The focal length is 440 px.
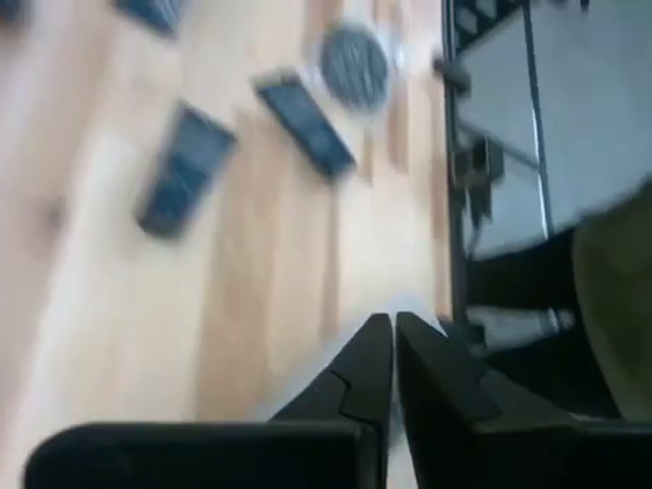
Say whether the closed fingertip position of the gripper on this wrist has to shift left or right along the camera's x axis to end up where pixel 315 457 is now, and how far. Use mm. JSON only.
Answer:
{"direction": "left", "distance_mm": 18}

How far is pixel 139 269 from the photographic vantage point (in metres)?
0.288

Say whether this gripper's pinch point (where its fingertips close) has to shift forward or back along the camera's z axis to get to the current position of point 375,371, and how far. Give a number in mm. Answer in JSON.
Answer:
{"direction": "back", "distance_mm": 36}

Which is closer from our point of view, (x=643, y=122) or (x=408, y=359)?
(x=408, y=359)

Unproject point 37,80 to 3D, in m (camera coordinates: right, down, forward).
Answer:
(-0.180, -0.102, 0.286)

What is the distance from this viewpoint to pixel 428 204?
44.0cm

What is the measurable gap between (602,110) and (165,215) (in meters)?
3.207

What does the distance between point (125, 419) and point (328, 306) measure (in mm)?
157

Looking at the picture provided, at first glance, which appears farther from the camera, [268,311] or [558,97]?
[558,97]

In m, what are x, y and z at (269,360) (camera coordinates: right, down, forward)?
(-0.040, 0.083, 0.315)

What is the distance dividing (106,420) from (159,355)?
0.146 feet

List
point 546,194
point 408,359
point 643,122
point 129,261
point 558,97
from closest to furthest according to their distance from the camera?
point 408,359 → point 129,261 → point 546,194 → point 558,97 → point 643,122

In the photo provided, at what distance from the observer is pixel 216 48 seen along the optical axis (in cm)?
36.0

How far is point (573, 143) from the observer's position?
2.411 m

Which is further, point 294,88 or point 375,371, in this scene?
point 294,88

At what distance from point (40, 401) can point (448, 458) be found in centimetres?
25.4

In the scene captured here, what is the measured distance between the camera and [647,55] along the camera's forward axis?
344.3 cm

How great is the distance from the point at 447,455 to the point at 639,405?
1.866 feet

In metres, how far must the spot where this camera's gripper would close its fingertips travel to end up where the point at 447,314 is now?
0.325

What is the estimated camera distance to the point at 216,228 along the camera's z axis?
0.321 meters

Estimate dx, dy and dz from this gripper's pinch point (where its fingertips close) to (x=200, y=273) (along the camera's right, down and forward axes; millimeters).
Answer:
(-103, 0, 198)

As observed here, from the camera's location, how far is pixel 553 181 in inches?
86.53

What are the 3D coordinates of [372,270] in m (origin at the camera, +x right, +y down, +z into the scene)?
(0.041, 0.023, 0.383)

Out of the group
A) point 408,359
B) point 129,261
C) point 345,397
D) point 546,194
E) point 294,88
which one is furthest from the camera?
point 546,194

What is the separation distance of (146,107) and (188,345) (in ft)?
0.551

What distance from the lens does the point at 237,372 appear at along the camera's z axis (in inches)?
11.86

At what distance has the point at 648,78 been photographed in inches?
131.00
